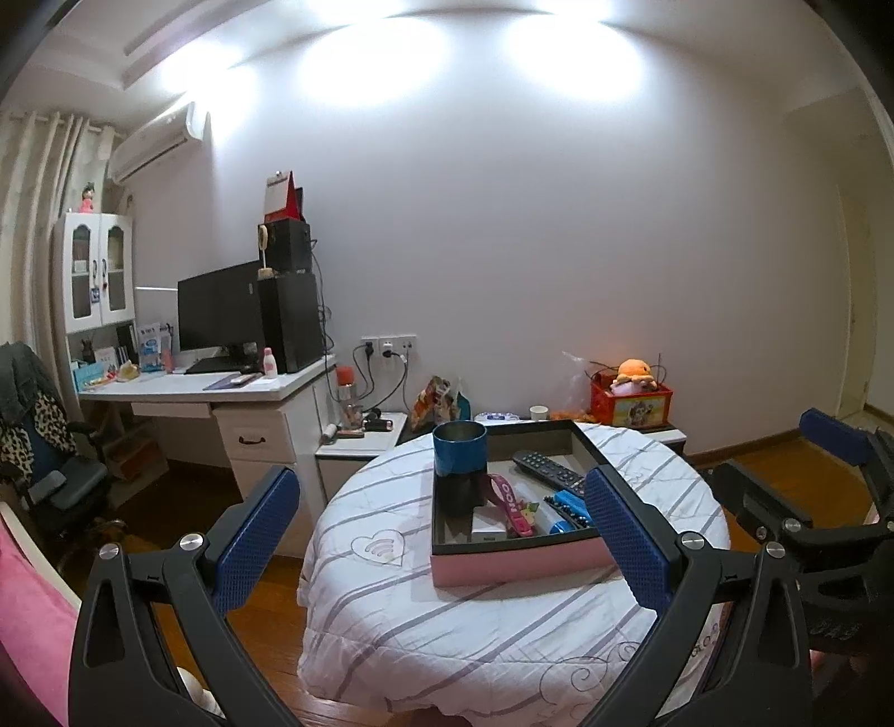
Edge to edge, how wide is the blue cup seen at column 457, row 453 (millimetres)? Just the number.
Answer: 59
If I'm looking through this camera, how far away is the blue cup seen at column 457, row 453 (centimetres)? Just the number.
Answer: 36.7
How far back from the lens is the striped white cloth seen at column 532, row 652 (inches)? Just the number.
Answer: 7.8
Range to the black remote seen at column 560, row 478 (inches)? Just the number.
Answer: 17.2
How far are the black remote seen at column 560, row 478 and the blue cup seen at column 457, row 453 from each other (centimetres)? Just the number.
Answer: 17.2
